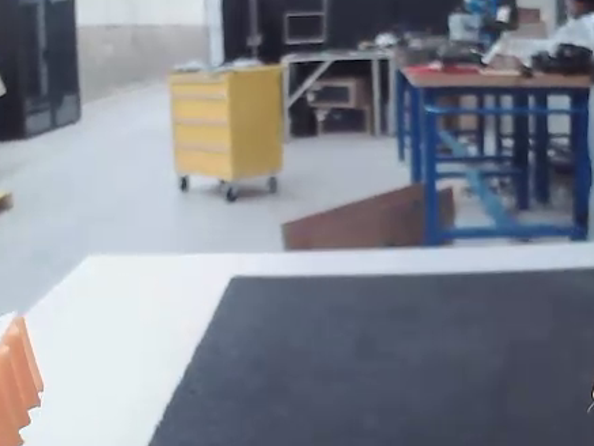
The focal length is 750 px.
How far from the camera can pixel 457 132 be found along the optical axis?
620.2cm

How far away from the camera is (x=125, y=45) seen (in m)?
9.14

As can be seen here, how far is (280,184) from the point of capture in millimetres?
5422

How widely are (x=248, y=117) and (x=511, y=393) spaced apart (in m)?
4.45

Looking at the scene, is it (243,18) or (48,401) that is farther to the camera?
(243,18)

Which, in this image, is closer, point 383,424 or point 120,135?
point 383,424

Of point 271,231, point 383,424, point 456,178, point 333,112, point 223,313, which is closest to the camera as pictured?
point 383,424

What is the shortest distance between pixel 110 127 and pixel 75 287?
776.6 cm

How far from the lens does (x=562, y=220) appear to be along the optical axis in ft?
13.20

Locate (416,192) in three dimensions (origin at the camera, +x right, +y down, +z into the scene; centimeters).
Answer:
(54.4, -13.9, 339.7)

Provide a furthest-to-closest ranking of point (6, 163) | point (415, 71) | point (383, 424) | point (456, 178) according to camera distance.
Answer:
point (6, 163), point (456, 178), point (415, 71), point (383, 424)

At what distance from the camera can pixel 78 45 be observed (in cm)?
847.6

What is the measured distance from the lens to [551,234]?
309.3 centimetres

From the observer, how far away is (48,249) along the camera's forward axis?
3874mm

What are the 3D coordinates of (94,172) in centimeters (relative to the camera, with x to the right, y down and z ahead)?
(-168.6, -41.8, 603.5)

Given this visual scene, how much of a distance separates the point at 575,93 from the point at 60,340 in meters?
2.68

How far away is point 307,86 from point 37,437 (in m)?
7.14

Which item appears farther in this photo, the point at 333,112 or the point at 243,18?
the point at 333,112

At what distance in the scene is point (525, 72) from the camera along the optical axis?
9.592ft

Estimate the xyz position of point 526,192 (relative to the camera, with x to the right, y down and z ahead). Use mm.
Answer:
(1399, -184, 4413)

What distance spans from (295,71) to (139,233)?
3.82 metres

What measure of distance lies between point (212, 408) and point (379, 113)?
22.629 ft

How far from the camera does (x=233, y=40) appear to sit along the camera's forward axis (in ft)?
22.68
